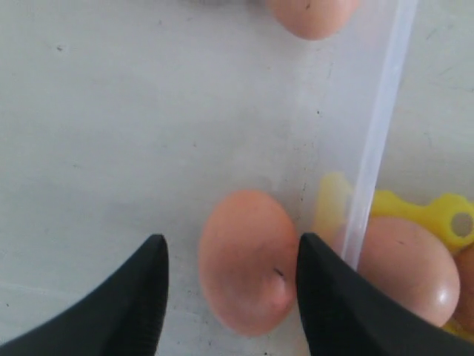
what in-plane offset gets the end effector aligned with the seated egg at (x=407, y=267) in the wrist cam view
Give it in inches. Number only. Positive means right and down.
+2.2, +0.0

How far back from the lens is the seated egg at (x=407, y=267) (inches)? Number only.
4.7

